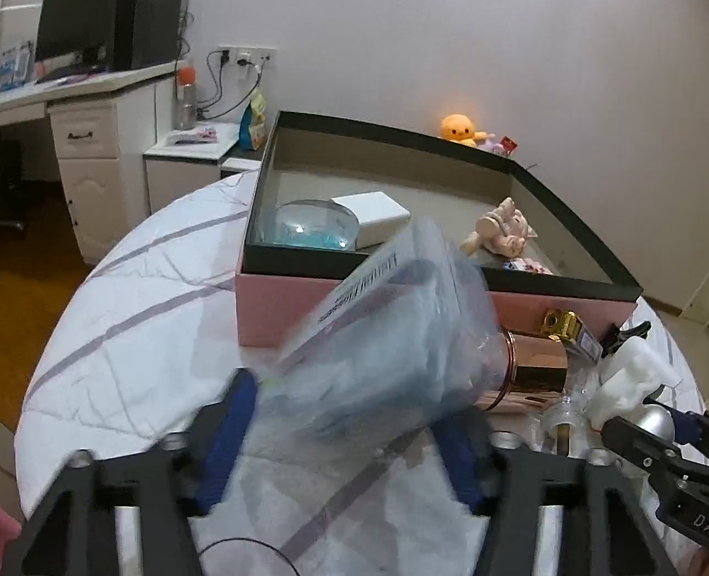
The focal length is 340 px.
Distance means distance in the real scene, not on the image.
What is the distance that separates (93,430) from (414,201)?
0.307 metres

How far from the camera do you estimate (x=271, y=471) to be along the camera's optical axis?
114 mm

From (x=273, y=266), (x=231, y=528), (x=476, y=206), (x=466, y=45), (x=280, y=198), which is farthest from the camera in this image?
(x=466, y=45)

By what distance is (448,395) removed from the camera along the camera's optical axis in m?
0.078

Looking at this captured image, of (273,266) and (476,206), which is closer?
(273,266)

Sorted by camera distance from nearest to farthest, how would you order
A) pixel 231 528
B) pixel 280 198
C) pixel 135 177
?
pixel 231 528 → pixel 280 198 → pixel 135 177

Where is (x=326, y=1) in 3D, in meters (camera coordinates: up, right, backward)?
(1.073, -0.084, -0.933)

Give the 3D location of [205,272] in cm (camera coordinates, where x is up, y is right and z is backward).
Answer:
(0.9, -8.8, -18.7)

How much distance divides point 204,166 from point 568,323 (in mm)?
1116

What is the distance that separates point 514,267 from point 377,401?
7.10 inches

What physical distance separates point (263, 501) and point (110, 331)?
11.2 centimetres

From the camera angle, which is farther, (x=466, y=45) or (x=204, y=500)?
(x=466, y=45)

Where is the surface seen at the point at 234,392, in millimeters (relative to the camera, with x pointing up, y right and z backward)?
(-30, -34, -89)

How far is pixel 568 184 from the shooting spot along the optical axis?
1.395m

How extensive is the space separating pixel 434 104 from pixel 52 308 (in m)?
1.670

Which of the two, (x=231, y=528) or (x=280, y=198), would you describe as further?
(x=280, y=198)

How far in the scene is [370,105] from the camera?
121.8 centimetres

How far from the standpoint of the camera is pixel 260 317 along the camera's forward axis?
14.8 centimetres

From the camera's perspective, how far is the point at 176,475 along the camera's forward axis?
6.0 centimetres

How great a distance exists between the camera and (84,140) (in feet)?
2.410

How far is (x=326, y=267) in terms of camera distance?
0.450 feet

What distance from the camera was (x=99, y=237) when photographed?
0.987m

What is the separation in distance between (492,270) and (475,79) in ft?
4.429
